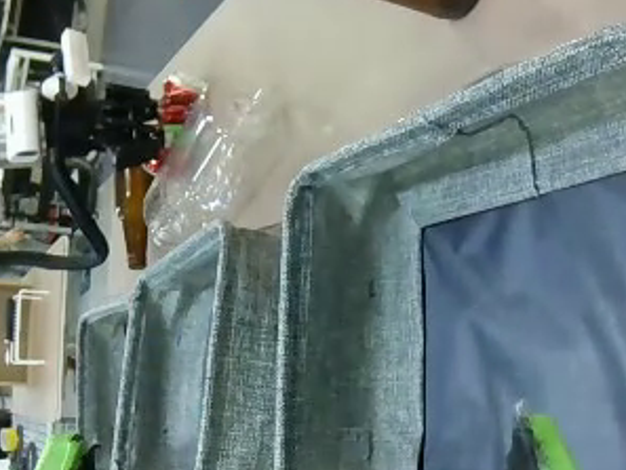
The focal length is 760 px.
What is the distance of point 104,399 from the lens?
103.4 cm

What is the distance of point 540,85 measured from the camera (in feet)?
1.01

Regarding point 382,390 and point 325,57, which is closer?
point 382,390

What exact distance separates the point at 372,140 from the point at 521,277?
0.357ft

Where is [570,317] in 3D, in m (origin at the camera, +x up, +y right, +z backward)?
(-0.041, 0.129, -0.369)

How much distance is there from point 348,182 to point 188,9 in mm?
4051

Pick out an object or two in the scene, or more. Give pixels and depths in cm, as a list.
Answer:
- Can basket (534, 95): 31.8 cm

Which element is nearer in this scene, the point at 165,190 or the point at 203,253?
the point at 203,253

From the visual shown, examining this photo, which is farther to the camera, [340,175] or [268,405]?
[268,405]

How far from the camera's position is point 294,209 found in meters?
0.47

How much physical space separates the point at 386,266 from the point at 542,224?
131 millimetres

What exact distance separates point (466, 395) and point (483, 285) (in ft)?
0.21

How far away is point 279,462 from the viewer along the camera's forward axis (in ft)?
1.47

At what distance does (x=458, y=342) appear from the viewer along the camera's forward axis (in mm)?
439

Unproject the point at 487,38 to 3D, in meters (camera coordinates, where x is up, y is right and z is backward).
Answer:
(0.121, 0.108, -0.454)

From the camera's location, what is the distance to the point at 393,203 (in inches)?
19.36

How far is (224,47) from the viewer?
0.86 metres

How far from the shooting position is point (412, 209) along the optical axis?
1.589 feet
